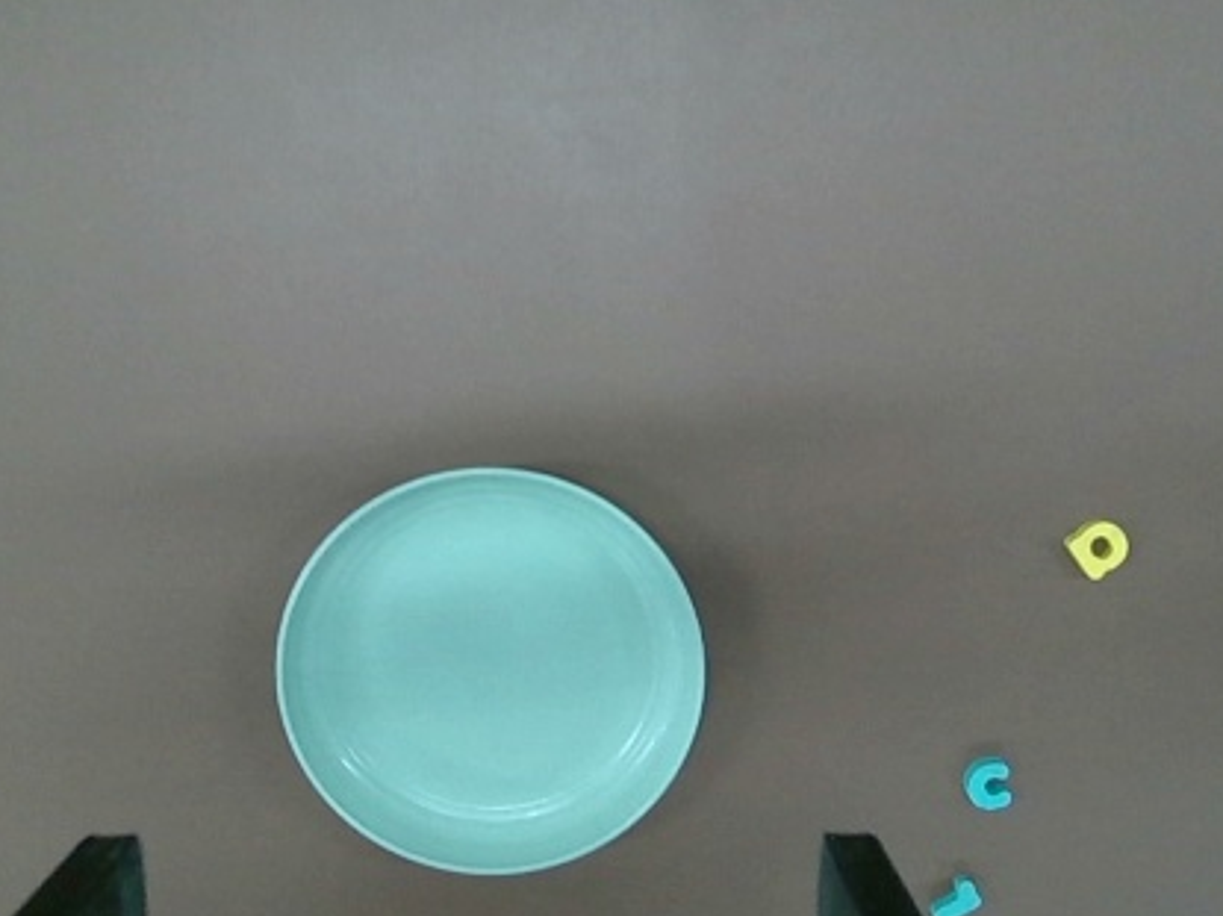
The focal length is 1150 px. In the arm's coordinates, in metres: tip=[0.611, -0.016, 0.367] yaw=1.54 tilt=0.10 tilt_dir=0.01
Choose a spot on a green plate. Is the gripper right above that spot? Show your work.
Green plate: at (493, 649)
Where the gripper would land: (532, 411)
Offset right in the picture ≈ -0.021 m
Offset up in the picture ≈ -0.113 m
Picture right, in the arm's axes = (cos(yaw), sin(yaw)) = (cos(1.54), sin(1.54)) = (0.031, 1.000)
Picture up, in the arm's axes = (-sin(yaw), cos(yaw)) = (-1.000, 0.031)
Move = offset right × picture right + offset up × picture up = -0.021 × (0.031, 1.000) + (-0.113) × (-1.000, 0.031) = (0.112, -0.025) m
New position = tip + move = (0.611, -0.016) + (0.112, -0.025) = (0.723, -0.041) m
Length of the move = √(0.112² + (-0.025)²) = 0.115 m
Lined up (within 0.02 m)? 0.115 ≥ 0.02, so no
